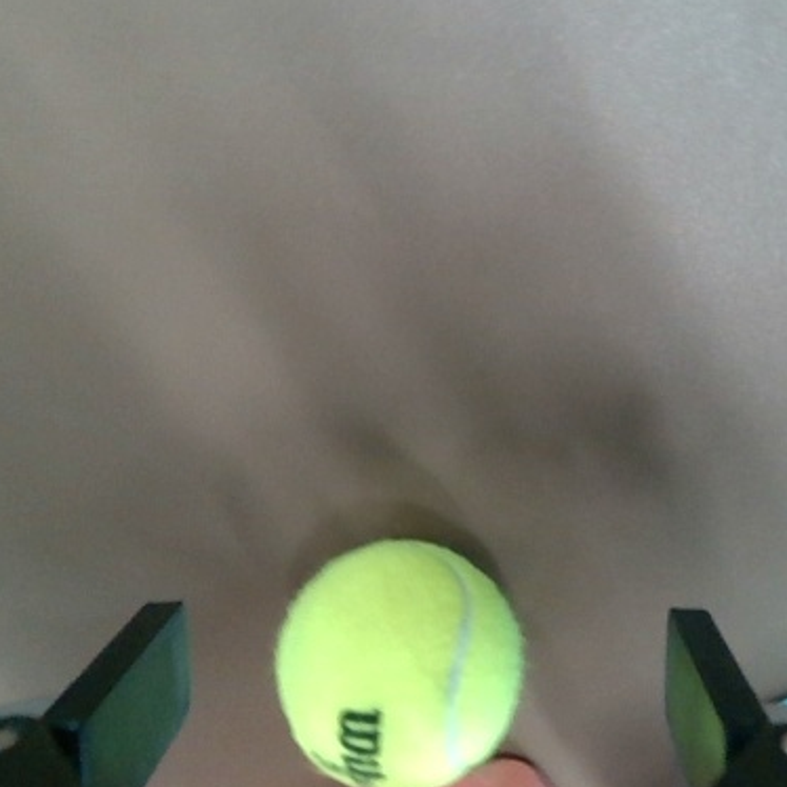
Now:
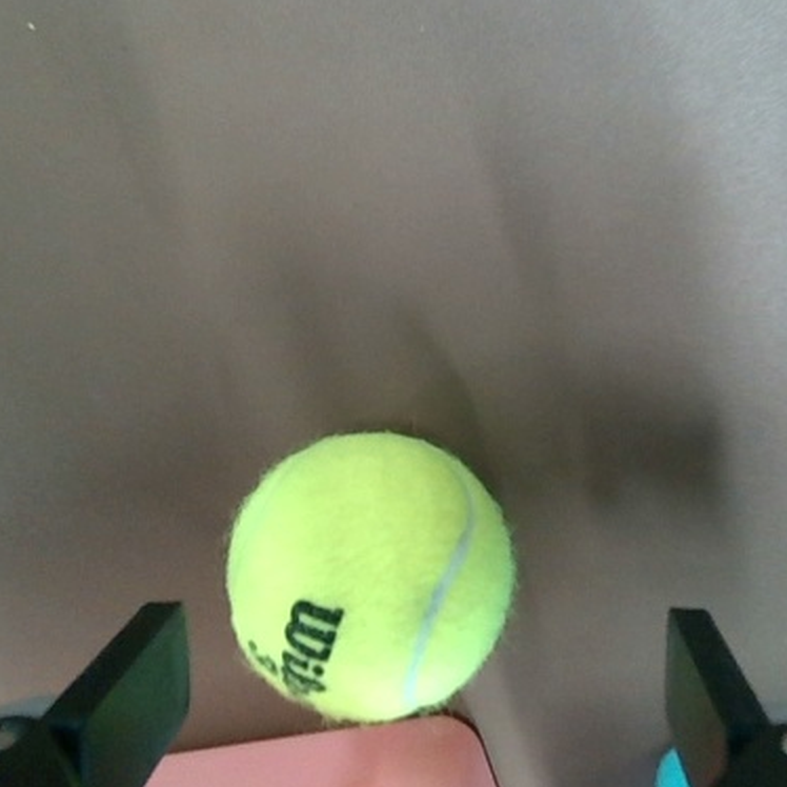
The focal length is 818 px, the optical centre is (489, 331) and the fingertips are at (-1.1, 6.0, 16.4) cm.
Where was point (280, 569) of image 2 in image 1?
[322, 688]
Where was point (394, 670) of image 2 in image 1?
[435, 747]
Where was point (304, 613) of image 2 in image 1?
[349, 720]
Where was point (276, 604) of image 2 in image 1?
[326, 718]
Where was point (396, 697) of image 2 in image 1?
[445, 767]
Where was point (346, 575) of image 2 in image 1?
[375, 682]
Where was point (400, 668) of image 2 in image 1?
[440, 744]
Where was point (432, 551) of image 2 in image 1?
[440, 641]
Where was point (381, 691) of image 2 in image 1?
[430, 766]
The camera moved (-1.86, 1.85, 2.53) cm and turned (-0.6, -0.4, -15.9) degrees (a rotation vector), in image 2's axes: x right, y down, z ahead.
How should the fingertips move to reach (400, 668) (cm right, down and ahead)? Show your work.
Same point in image 1: (440, 744)
Lens distortion: small
Without the rotation = (440, 744) rotated by (0.6, 0.4, 15.9) degrees = (336, 705)
Shift in x = 336 − 400 = -64 px
Pixels from centre = 336 − 489 = -153 px
Depth = (focal length × move right − pixels from centre × move ahead) / shift = (818 × (-1.86) − (-153) × 2.53) / (-64) = (-1521.48 − (-387.09)) / (-64) = -1134.39 / (-64) = 17.7 cm
Right of the camera = (x − centre x) × depth / focal length = (400 − 489) × 17.7 / 818 = -1.9 cm
Down from the camera = (y − centre y) × depth / focal length = (668 − 331) × 17.7 / 818 = 7.3 cm
Offset = (right, down, depth) − fingertips = (-1.9, 7.3, 17.7) − (-1.1, 6.0, 16.4) = (-0.8, 1.3, 1.3) cm
Between the fingers? maybe
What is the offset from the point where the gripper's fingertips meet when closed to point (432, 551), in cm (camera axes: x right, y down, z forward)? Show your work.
Same point in image 1: (440, 641)
Lens distortion: small
Without the rotation = (440, 641) rotated by (0.6, 0.4, 15.9) degrees = (364, 607)
Shift in x = 364 − 432 = -68 px
Pixels from centre = 364 − 489 = -125 px
Depth = (focal length × move right − pixels from centre × move ahead) / shift = (818 × (-1.86) − (-125) × 2.53) / (-68) = (-1521.48 − (-316.25)) / (-68) = -1205.23 / (-68) = 17.7 cm
Right of the camera = (x − centre x) × depth / focal length = (432 − 489) × 17.7 / 818 = -1.2 cm
Down from the camera = (y − centre y) × depth / focal length = (551 − 331) × 17.7 / 818 = 4.8 cm
Offset = (right, down, depth) − fingertips = (-1.2, 4.8, 17.7) − (-1.1, 6.0, 16.4) = (-0.1, -1.2, 1.3) cm
Between the fingers? maybe
